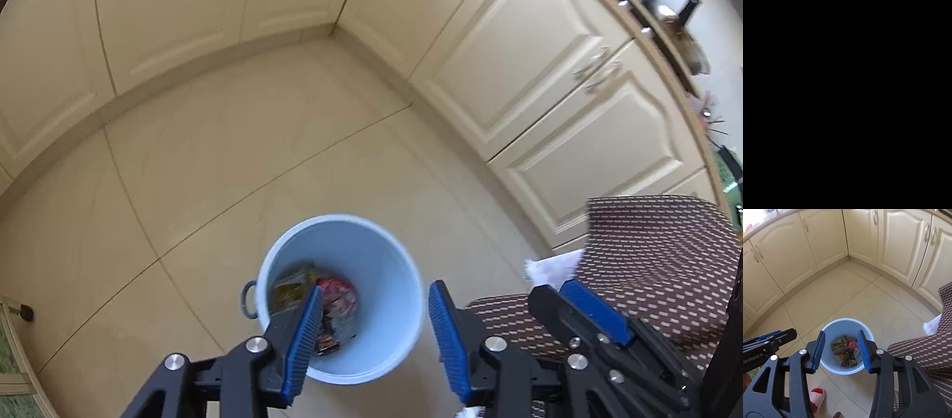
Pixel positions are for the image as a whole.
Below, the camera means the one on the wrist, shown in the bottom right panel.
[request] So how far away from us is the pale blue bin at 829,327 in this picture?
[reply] 44.9 centimetres
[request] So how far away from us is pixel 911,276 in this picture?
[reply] 64.6 centimetres
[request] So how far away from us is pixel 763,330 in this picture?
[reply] 74.3 centimetres
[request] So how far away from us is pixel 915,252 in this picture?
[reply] 48.1 centimetres
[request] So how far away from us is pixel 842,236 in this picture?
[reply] 82.2 centimetres
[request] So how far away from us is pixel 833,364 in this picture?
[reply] 46.8 centimetres
